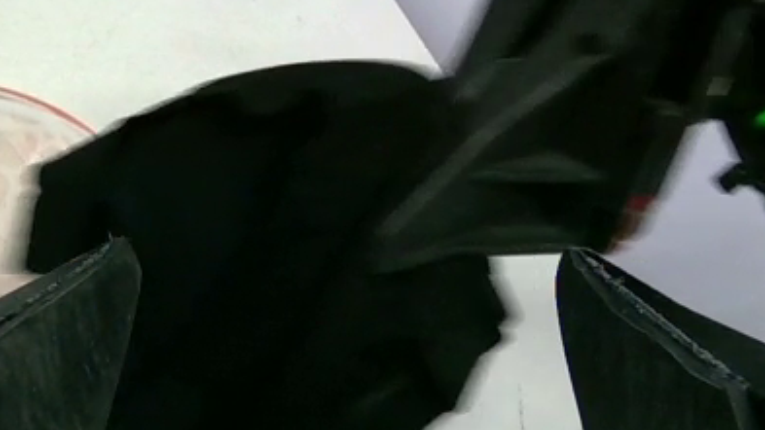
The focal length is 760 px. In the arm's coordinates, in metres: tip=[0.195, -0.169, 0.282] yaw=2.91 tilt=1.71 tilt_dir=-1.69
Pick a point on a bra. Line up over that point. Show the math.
Bra: at (244, 224)
Where the gripper would land: (165, 413)
Offset right in the picture: about -0.012 m (measured in the arm's xy plane; from this camera angle, the point appears right of the landing spot)
Offset up in the picture: about 0.020 m
Picture right, in the arm's axes = (cos(yaw), sin(yaw)) = (cos(2.91), sin(2.91)) = (-0.973, 0.230)
Picture up, in the arm's axes = (-sin(yaw), cos(yaw)) = (-0.230, -0.973)
Move = offset right * picture right + offset up * picture up = -0.012 * (-0.973, 0.230) + 0.020 * (-0.230, -0.973) = (0.007, -0.022) m
New position = tip + move = (0.195, -0.169) + (0.007, -0.022) = (0.202, -0.191) m
Length of the move = sqrt(0.007^2 + (-0.022)^2) = 0.023 m
Already lined up (within 0.02 m)? 0.023 >= 0.02, so no
